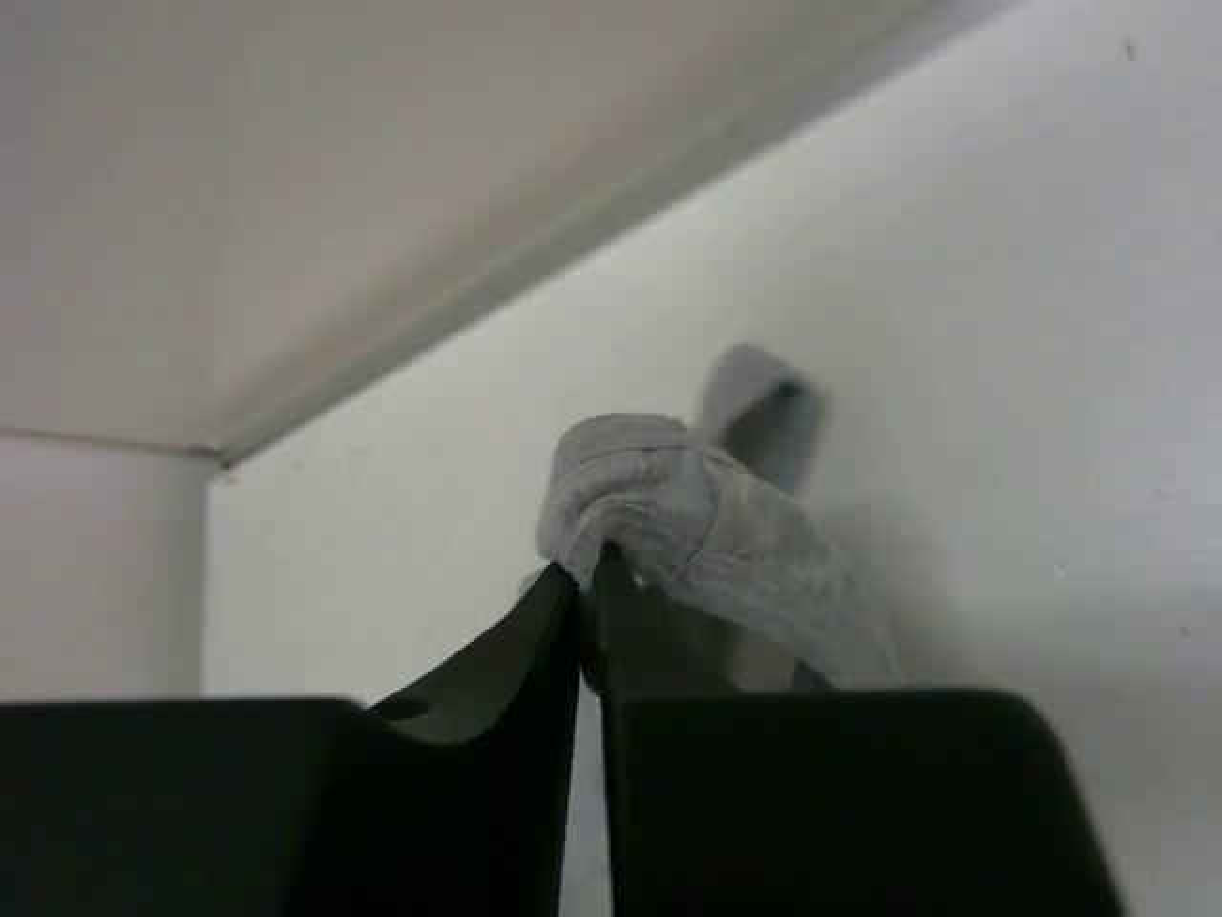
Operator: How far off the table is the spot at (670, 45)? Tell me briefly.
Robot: Its height is 4.8 cm.
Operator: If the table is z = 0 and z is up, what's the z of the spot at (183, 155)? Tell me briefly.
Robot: It's 16.3 cm up.
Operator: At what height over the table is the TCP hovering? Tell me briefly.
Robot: I'd estimate 14.7 cm.
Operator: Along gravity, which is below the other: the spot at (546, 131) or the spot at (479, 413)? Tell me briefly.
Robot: It's the spot at (479, 413).
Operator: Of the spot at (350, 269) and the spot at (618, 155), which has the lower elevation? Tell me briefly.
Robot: It's the spot at (618, 155).
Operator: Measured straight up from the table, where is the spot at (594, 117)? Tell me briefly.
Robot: It's 4.2 cm up.
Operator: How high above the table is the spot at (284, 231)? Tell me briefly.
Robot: It's 10.5 cm up.
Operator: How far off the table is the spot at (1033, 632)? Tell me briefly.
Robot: Its height is 0.0 cm.
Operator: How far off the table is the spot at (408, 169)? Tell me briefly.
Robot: Its height is 8.3 cm.
